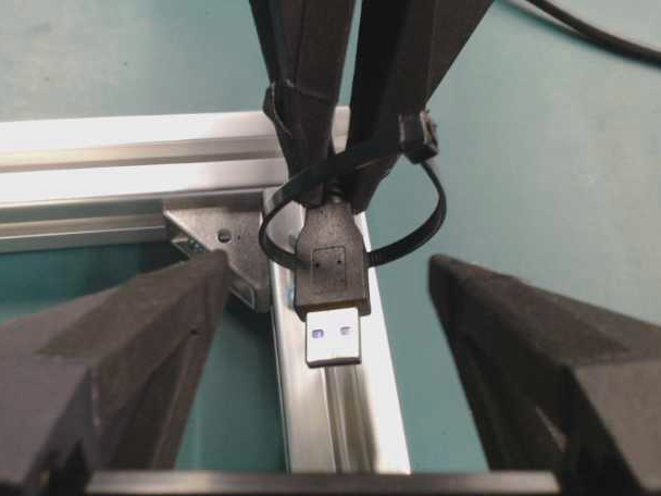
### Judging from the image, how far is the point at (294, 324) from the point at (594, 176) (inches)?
5.3 inches

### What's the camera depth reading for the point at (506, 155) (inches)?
10.0 inches

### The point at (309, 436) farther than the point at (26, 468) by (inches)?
4.4 inches

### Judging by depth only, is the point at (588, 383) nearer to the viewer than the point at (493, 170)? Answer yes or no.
Yes

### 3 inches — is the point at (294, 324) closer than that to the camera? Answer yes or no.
No

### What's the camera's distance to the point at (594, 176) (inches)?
9.9 inches

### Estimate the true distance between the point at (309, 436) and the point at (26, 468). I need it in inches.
4.6 inches

